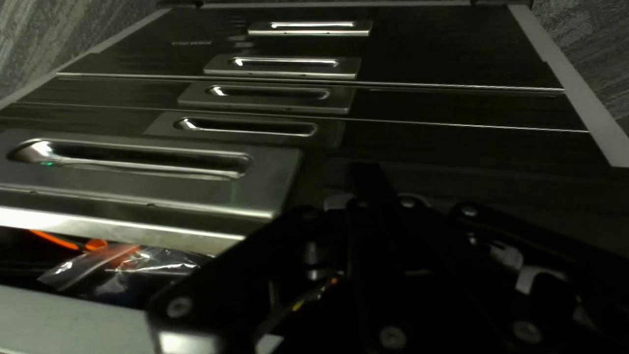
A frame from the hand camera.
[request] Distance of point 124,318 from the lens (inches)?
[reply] 8.5 in
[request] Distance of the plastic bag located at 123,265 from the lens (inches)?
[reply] 9.9 in
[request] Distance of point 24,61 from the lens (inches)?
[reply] 49.0 in
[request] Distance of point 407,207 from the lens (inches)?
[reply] 5.0 in
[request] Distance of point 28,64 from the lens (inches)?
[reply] 49.2 in
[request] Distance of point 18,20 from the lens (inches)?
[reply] 45.6 in
